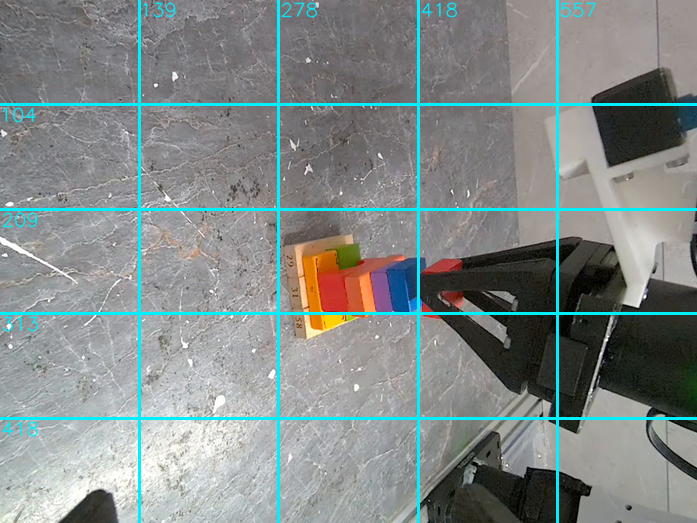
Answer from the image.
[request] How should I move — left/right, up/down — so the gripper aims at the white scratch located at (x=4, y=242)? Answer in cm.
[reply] Roughly 14.6 cm left and 0.6 cm up.
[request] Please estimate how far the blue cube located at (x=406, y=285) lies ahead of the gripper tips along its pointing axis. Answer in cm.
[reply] It's 18.9 cm.
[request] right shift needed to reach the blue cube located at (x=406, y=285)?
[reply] Yes
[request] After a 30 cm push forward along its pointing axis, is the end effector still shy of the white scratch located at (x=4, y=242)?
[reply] No
